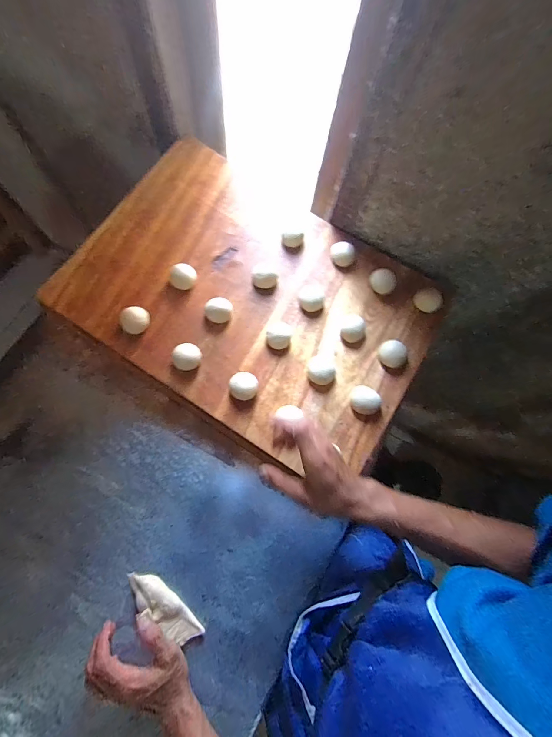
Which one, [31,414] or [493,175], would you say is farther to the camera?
[31,414]

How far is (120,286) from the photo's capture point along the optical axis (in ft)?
1.872

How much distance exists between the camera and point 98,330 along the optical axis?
551 mm

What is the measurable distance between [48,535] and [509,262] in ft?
2.742

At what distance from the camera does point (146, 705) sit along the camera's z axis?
1.340 feet

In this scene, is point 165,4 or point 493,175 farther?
point 165,4

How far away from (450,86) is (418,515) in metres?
0.517

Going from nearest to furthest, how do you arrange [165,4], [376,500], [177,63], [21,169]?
1. [376,500]
2. [165,4]
3. [177,63]
4. [21,169]

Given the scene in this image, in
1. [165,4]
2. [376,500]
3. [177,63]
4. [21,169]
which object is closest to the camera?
[376,500]

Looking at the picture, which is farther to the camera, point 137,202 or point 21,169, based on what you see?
point 21,169

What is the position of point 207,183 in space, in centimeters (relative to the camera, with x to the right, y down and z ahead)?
(-13.4, -35.9, 64.4)

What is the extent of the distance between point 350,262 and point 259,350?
23.7cm

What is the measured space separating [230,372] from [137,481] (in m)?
0.224

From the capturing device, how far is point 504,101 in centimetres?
38.1

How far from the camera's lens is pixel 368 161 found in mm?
512

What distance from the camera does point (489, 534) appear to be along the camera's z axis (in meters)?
0.394

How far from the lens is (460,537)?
0.389m

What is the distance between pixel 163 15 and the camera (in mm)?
519

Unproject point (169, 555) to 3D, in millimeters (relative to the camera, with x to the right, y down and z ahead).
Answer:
(-161, 282, 501)

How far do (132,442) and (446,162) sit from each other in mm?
623

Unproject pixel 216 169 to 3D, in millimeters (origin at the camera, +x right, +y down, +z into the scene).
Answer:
(-117, -390, 651)

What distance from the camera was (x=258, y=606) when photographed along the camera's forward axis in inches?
19.34

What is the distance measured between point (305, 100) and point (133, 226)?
0.378 metres
